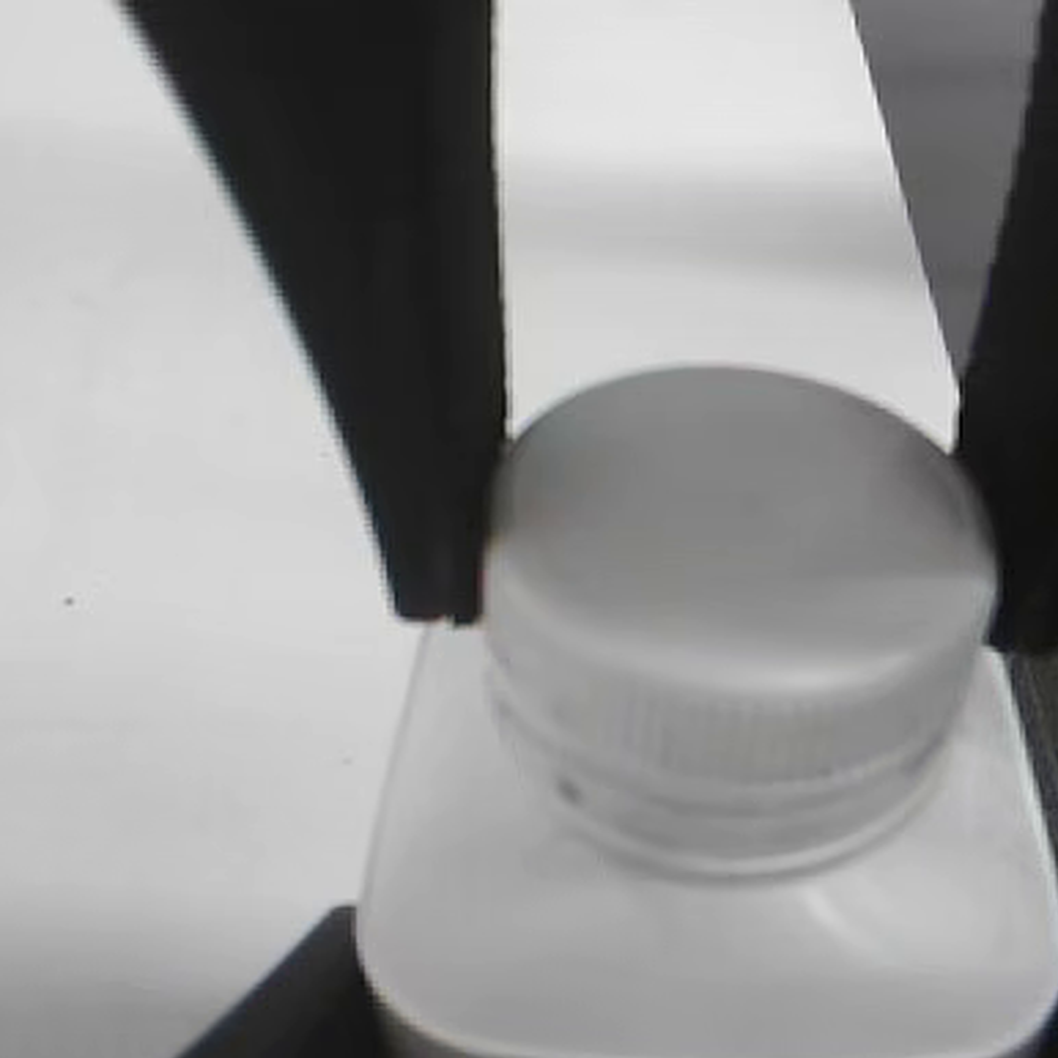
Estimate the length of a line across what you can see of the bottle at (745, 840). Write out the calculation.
True size ~ 5.4 cm
Edge pixels: (374, 840), (1045, 840)
Apparent size = 1045 - 374 = 671 px
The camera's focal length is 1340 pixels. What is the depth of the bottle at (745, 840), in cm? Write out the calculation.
Depth = focal length * true size / apparent size = 1340 * 5.4 / 671 = 10.8 cm
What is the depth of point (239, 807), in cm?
22.1
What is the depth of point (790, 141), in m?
0.405
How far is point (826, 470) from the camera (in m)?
0.101
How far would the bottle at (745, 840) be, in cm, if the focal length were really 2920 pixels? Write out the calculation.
Depth = focal length * true size / apparent size = 2920 * 5.4 / 671 = 23.5 cm
